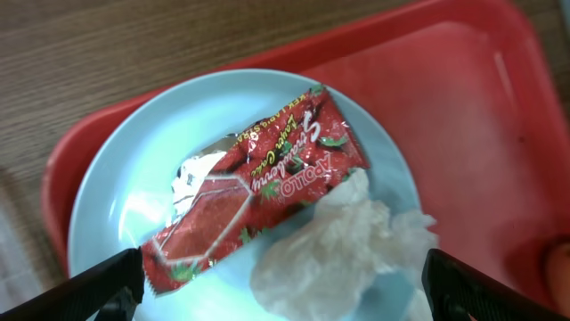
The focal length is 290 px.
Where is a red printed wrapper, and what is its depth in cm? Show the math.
Position in the image: (294, 155)
Edge pixels: (221, 159), (265, 229)
Apparent size = √((265 - 221)² + (229 - 159)²) = 83 px
Actual size ≈ 4.5 cm
Distance = focal length × actual size / apparent size = 290 × 4.5 / 83 = 15.7 cm
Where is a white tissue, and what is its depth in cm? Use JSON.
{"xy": [317, 268], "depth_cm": 15.5}
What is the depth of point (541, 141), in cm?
18.6
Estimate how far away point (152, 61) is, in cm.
16.4
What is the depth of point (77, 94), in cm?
16.0
